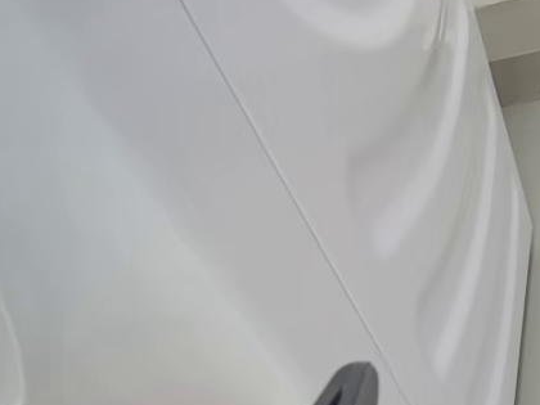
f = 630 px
Question: So how far is the spot at pixel (511, 125) from the spot at pixel (266, 18), in inches?
Answer: 30.4

Question: Hey, which is nearer the camera, the spot at pixel (502, 58) or the spot at pixel (58, 3)?
Answer: spot at pixel (58, 3)

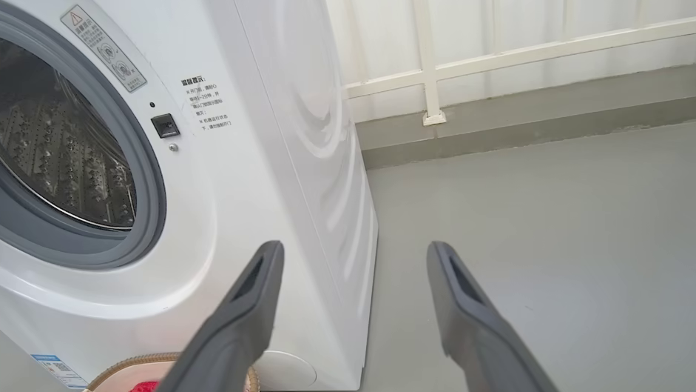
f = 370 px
Question: So how far is the spot at pixel (241, 347) from the white railing located at (536, 49), in inches?
Answer: 53.6

Question: Hey, which is nearer the camera, the white railing located at (536, 49) or the spot at pixel (551, 312)?
Answer: spot at pixel (551, 312)

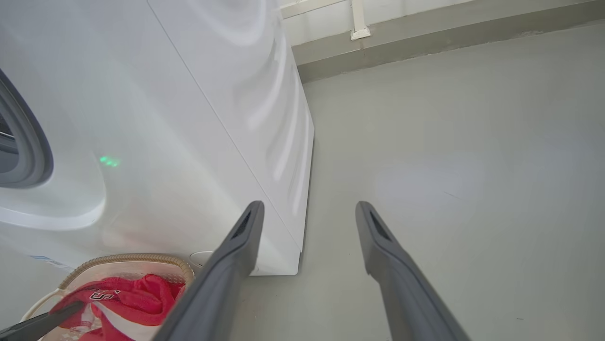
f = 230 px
Question: So how far is the washing machine located at (165, 119) from the spot at pixel (227, 117), in inches?
Answer: 3.2

Question: Hey, which is nearer the camera, the spot at pixel (450, 210) or the spot at pixel (227, 117)?
Answer: spot at pixel (227, 117)

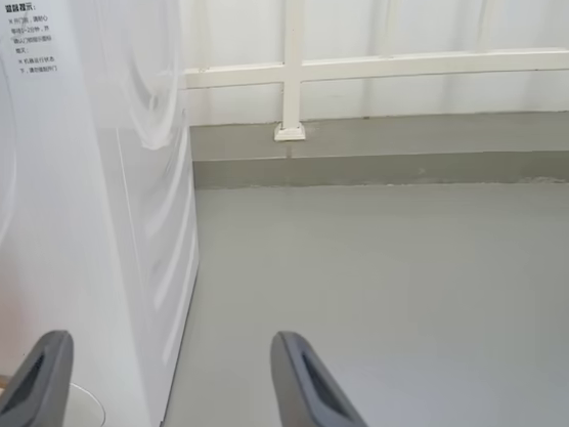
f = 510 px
Question: So how far is the white railing located at (473, 60) from the spot at pixel (322, 71), in inches?
Answer: 13.4

Question: Hey, which is nearer the camera, the white railing located at (473, 60) or the spot at pixel (424, 303)?
Answer: spot at pixel (424, 303)

